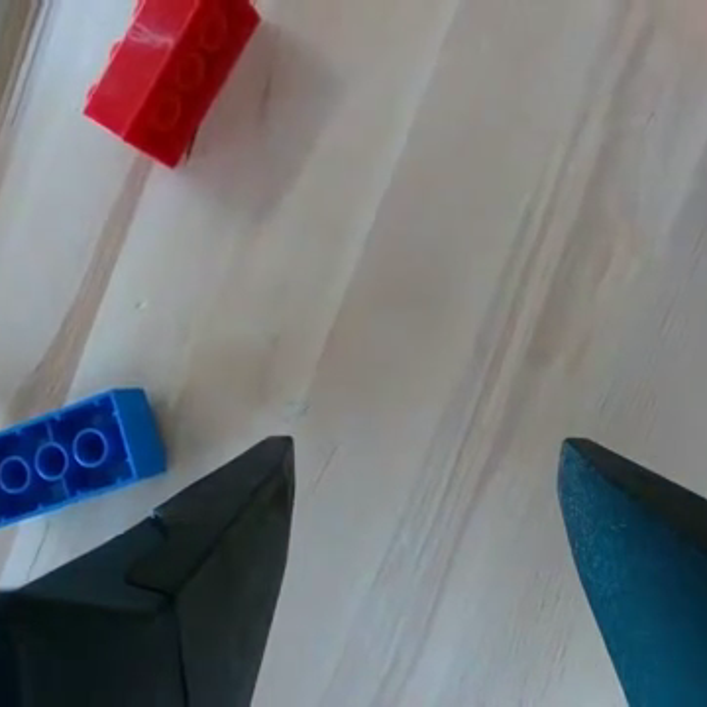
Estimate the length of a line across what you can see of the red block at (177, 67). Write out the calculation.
True size: about 3.5 cm
Endpoints: (123, 38), (219, 90)
Size in the image = sqrt((219 - 123)^2 + (90 - 38)^2) = 109 px
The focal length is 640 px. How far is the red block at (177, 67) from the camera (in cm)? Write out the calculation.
Distance = focal length * true size / size in the image = 640 * 3.5 / 109 = 20.6 cm
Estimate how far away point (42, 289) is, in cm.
24.1
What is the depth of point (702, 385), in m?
0.191
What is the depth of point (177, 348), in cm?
22.8
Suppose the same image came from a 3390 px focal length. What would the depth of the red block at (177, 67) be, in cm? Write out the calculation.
Distance = focal length * true size / size in the image = 3390 * 3.5 / 109 = 108.9 cm
